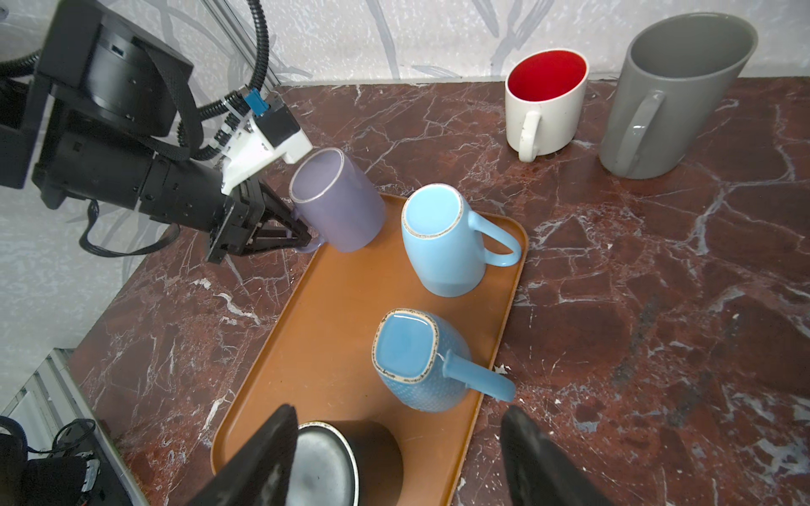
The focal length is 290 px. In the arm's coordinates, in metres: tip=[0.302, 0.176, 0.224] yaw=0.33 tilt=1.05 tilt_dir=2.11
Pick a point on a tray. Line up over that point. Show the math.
Tray: at (313, 370)
Going straight down, the gripper lands at: (469, 430)
Error right in the image ≈ -0.179 m
Error up in the image ≈ 0.063 m
Image right, in the arm's axes = (cos(yaw), sin(yaw)) = (cos(0.33), sin(0.33)) = (0.946, 0.324)
Image up, in the arm's axes = (-sin(yaw), cos(yaw)) = (-0.324, 0.946)
Move = error right × image right + error up × image up = -0.179 × (0.946, 0.324) + 0.063 × (-0.324, 0.946) = (-0.190, 0.002) m
New position = tip + move = (0.302, 0.176) + (-0.190, 0.002) = (0.112, 0.178) m
Length of the move = √((-0.190)² + 0.002²) = 0.190 m
Already lined up (within 0.02 m)? 0.190 ≥ 0.02, so no
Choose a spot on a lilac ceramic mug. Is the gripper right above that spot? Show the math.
Lilac ceramic mug: at (338, 203)
Going straight down, the gripper lands at: (469, 430)
Error right in the image ≈ -0.099 m
Error up in the image ≈ 0.200 m
Image right, in the arm's axes = (cos(yaw), sin(yaw)) = (cos(0.33), sin(0.33)) = (0.946, 0.324)
Image up, in the arm's axes = (-sin(yaw), cos(yaw)) = (-0.324, 0.946)
Move = error right × image right + error up × image up = -0.099 × (0.946, 0.324) + 0.200 × (-0.324, 0.946) = (-0.158, 0.157) m
New position = tip + move = (0.302, 0.176) + (-0.158, 0.157) = (0.144, 0.333) m
Length of the move = √((-0.158)² + 0.157²) = 0.223 m
Lined up (within 0.02 m)? 0.223 ≥ 0.02, so no
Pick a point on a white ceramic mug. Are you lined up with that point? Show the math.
White ceramic mug: at (546, 81)
Going straight down, the gripper lands at: (469, 430)
Error right in the image ≈ 0.151 m
Error up in the image ≈ 0.349 m
Image right, in the arm's axes = (cos(yaw), sin(yaw)) = (cos(0.33), sin(0.33)) = (0.946, 0.324)
Image up, in the arm's axes = (-sin(yaw), cos(yaw)) = (-0.324, 0.946)
Move = error right × image right + error up × image up = 0.151 × (0.946, 0.324) + 0.349 × (-0.324, 0.946) = (0.030, 0.379) m
New position = tip + move = (0.302, 0.176) + (0.030, 0.379) = (0.332, 0.555) m
Length of the move = √(0.030² + 0.379²) = 0.380 m
Lined up (within 0.02 m)? 0.380 ≥ 0.02, so no
